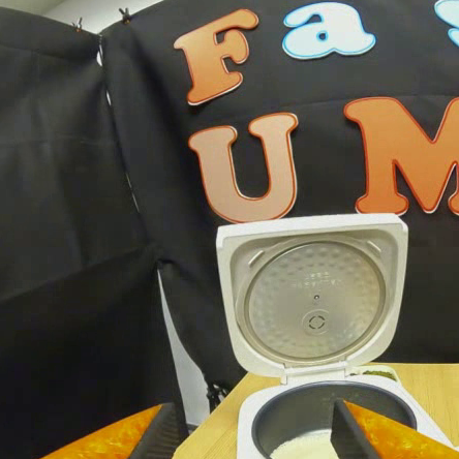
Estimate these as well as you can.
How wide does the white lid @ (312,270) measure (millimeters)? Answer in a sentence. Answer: In reality, the white lid @ (312,270) is 244 mm wide.
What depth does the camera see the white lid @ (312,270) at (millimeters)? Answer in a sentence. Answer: Judging by eye, the white lid @ (312,270) is 416 mm from the camera.
